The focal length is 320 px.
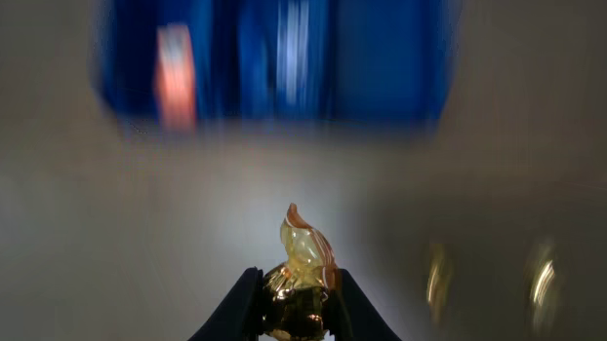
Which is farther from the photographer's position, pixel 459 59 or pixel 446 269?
pixel 459 59

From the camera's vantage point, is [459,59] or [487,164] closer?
[487,164]

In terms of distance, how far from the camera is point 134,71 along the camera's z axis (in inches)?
12.55

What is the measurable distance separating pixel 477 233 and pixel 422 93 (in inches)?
5.65

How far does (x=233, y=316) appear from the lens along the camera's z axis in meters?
0.064

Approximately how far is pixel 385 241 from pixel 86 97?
38.5cm

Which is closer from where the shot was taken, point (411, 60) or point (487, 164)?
point (487, 164)

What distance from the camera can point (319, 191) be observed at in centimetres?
32.2

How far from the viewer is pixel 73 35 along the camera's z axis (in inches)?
15.94

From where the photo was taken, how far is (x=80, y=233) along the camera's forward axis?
356 millimetres

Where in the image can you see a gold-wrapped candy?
(303,256)

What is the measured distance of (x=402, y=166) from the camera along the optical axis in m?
0.314

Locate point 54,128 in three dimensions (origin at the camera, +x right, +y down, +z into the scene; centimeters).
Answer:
(-30.4, -5.2, 38.6)

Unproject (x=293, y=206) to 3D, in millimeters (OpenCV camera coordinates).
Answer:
(-10, 36, 319)

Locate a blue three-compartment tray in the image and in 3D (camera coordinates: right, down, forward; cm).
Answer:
(384,61), at (8.3, -11.2, 33.0)

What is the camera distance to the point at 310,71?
32.1 centimetres

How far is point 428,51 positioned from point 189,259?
322 millimetres

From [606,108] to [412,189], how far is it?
0.190 meters

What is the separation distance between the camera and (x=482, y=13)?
327mm
